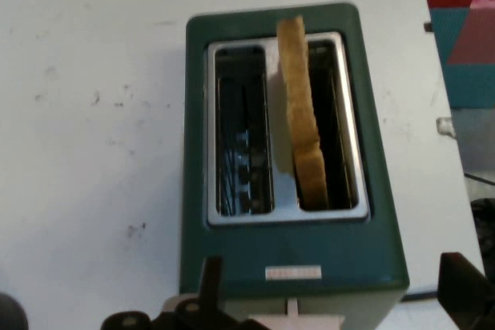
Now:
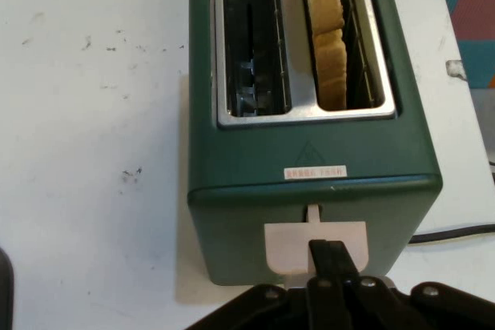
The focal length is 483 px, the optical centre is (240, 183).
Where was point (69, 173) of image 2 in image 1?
[78, 228]
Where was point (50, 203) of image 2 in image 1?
[61, 257]
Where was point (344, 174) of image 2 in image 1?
[319, 274]
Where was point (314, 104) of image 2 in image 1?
[295, 205]
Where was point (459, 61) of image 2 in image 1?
[449, 118]
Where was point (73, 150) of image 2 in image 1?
[82, 206]
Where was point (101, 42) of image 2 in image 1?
[109, 98]
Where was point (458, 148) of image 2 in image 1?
[444, 207]
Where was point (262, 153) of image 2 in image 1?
[246, 252]
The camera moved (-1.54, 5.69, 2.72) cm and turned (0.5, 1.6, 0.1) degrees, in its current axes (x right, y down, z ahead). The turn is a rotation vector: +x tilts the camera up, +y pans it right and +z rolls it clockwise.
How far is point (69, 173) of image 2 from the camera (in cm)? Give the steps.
Same point in image 1: (78, 228)
Lens distortion: small
Corrected for the turn = (78, 228) rotated by (-0.5, -1.6, -0.1) degrees = (63, 233)
Parallax in y = 233 - 173 = 60 px
Pixels from centre = 233 - 183 = 50 px
Depth = (focal length × move down - pixels from centre × move ahead) / parallax = (483 × 5.69 - 50 × 2.72) / 60 = (2748.27 - 136) / 60 = 2612.27 / 60 = 43.5 cm
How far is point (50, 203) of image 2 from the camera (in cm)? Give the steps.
Same point in image 1: (61, 257)
Lens distortion: small
Corrected for the turn = (61, 257) rotated by (-0.5, -1.6, -0.1) degrees = (45, 262)
Parallax in y = 262 - 203 = 59 px
Pixels from centre = 262 - 183 = 79 px
Depth = (focal length × move down - pixels from centre × move ahead) / parallax = (483 × 5.69 - 79 × 2.72) / 59 = (2748.27 - 214.88) / 59 = 2533.39 / 59 = 42.9 cm
